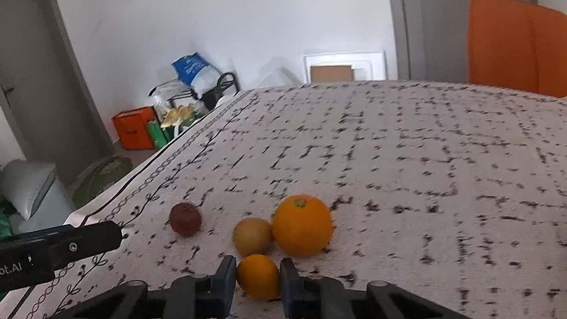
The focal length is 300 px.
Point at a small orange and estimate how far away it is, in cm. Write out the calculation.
Position in the image: (257, 271)
Opposite edges: (254, 254), (260, 299)
Apparent size = √((260 - 254)² + (299 - 254)²) = 45 px
True size ≈ 2.0 cm
Depth = focal length · true size / apparent size = 300 · 2.0 / 45 = 13.3 cm
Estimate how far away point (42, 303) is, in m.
0.189
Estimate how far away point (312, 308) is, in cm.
9.1
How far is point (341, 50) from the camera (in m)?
1.455
